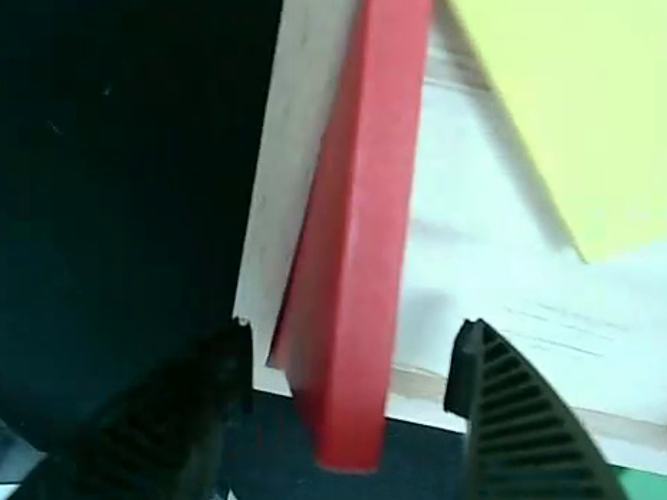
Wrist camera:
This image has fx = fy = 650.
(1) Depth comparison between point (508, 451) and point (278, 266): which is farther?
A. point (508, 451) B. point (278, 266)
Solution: B
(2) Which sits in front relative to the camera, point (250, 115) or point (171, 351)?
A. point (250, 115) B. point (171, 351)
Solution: A
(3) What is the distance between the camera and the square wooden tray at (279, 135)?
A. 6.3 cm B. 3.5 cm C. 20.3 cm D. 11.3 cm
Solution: D
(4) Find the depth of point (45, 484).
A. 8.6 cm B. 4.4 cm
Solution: A
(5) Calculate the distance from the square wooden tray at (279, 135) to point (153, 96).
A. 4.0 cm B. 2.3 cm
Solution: B
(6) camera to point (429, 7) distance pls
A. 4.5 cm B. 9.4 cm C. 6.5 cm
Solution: B
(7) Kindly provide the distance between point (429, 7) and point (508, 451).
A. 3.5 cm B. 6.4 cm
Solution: B
